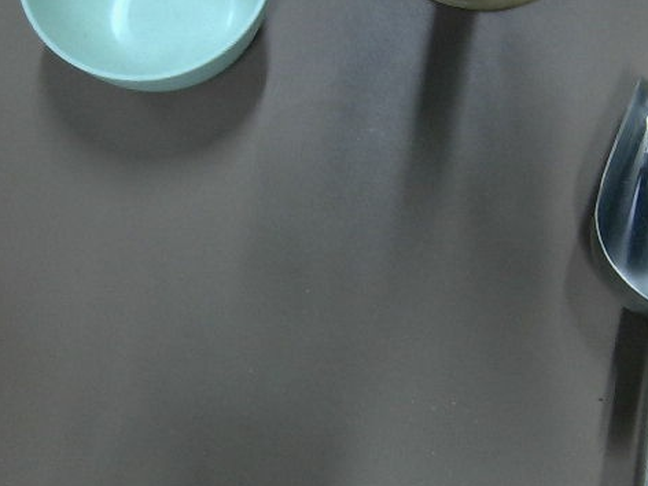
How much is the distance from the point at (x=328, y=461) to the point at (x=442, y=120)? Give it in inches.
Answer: 8.1 inches
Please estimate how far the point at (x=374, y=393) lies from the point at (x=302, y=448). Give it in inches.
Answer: 1.9 inches
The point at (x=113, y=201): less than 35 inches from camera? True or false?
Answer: True
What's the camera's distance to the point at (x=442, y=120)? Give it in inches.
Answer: 14.7 inches
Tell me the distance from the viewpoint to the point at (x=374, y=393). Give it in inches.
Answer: 13.6 inches
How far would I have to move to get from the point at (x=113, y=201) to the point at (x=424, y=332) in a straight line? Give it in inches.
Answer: 7.6 inches
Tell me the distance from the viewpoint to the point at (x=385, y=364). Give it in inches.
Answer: 13.7 inches
